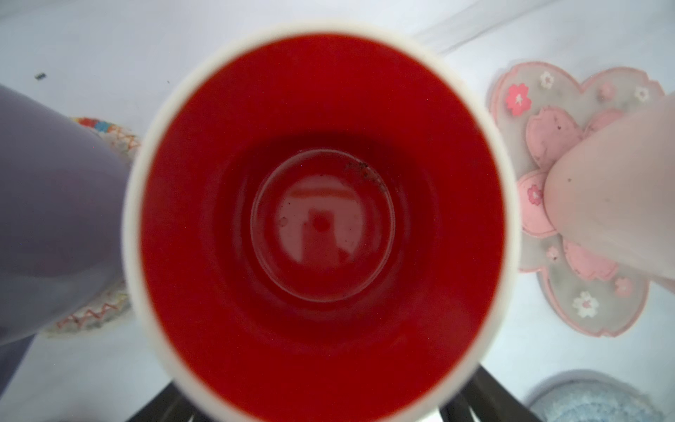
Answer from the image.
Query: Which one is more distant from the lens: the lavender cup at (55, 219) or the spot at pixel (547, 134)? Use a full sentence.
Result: In terms of distance to the camera, between the lavender cup at (55, 219) and the spot at pixel (547, 134) the larger belongs to the spot at pixel (547, 134).
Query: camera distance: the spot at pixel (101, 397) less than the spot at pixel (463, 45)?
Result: yes
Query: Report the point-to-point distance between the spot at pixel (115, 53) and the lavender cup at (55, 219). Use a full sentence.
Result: The spot at pixel (115, 53) and the lavender cup at (55, 219) sit about 0.112 m from each other.
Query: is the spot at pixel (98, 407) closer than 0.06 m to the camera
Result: no
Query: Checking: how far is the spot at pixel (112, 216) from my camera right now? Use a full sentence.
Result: From where the picture was taken, the spot at pixel (112, 216) is about 0.094 m away.
